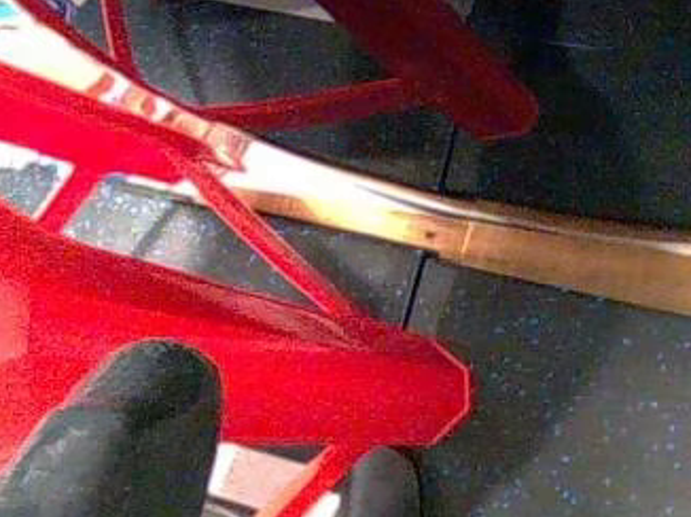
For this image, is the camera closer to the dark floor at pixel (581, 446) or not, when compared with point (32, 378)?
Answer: Nope.
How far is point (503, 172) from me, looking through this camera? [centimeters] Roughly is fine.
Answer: Approximately 64 centimeters.
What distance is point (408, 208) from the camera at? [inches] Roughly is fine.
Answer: Approximately 30 inches.
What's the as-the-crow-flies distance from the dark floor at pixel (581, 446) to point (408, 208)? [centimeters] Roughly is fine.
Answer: Approximately 26 centimeters.
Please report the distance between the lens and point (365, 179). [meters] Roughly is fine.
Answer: Approximately 0.68 meters.
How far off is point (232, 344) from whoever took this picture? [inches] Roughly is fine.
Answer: Approximately 18 inches.
